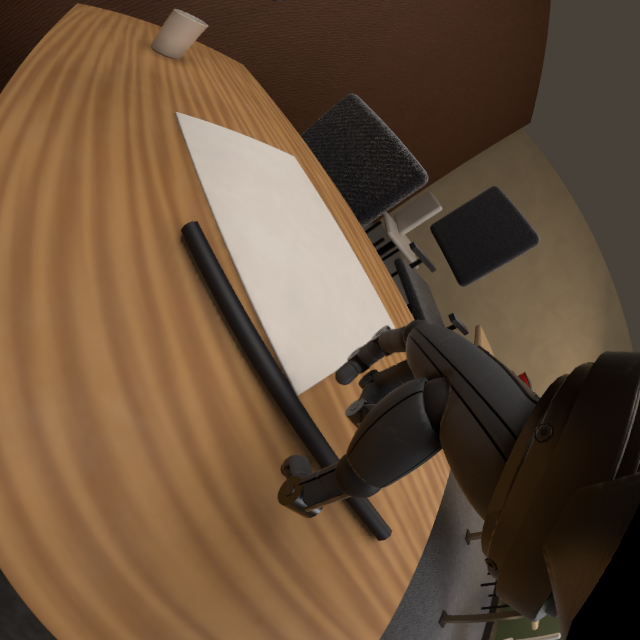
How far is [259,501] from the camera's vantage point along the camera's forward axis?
0.141 meters

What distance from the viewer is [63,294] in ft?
0.345

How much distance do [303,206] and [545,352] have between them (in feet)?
14.687

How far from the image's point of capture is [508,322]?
136.67 inches

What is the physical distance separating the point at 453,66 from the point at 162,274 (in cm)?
241.5

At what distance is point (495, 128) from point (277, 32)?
299.0 cm

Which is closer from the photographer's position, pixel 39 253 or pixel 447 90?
pixel 39 253

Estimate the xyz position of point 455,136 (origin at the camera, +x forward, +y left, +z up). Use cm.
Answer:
(230.7, -147.7, 200.0)

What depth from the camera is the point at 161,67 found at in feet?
0.878

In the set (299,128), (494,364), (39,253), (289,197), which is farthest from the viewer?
(299,128)

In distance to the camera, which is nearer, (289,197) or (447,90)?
(289,197)

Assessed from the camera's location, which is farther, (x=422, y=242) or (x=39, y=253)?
(x=422, y=242)

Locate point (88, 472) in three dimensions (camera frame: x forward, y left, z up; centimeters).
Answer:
(8.2, 10.6, -7.0)

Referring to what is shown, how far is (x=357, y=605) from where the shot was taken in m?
0.135

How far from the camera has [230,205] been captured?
0.808 feet

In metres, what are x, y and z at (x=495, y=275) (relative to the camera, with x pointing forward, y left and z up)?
(3.476, -2.577, 0.653)

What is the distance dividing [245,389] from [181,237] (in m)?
0.124

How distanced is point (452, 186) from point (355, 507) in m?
4.481

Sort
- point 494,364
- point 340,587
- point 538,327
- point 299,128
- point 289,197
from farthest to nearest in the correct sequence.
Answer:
point 538,327 > point 299,128 > point 289,197 > point 340,587 > point 494,364

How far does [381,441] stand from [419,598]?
222.6 cm

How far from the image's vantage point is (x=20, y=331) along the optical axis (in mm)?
79

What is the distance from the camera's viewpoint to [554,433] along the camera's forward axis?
3.4 centimetres

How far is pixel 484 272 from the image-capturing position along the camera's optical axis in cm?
127.8
